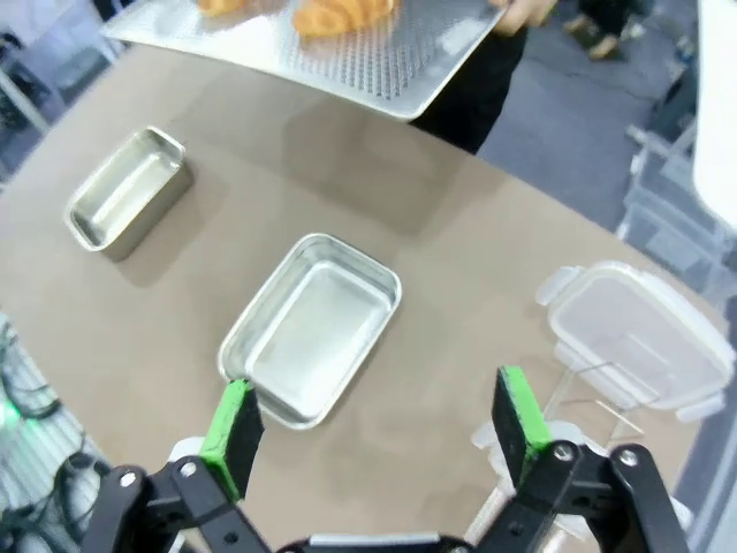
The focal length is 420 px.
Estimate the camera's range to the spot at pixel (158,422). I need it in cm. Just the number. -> 43.8
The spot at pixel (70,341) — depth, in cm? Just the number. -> 48.0
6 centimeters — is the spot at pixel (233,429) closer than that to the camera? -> No
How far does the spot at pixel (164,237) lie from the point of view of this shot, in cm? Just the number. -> 52.2
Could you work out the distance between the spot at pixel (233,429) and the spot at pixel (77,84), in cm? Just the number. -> 155.2
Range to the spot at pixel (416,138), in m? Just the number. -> 0.550
